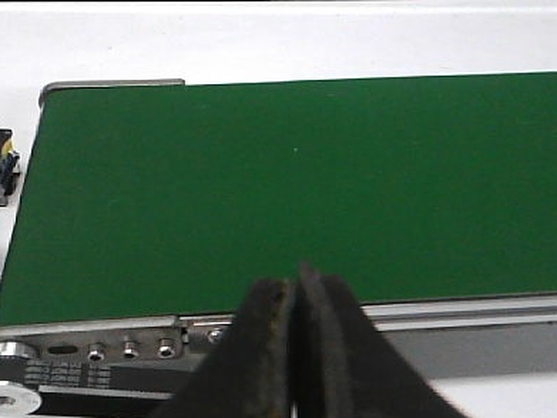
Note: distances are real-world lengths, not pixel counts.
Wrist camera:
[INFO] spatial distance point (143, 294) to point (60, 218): 61 millimetres
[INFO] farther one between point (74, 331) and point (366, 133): point (366, 133)
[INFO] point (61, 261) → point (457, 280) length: 175 millimetres
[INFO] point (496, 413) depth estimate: 344 millimetres
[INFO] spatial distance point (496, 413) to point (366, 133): 152 millimetres
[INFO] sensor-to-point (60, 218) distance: 330 millimetres
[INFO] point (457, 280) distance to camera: 311 millimetres
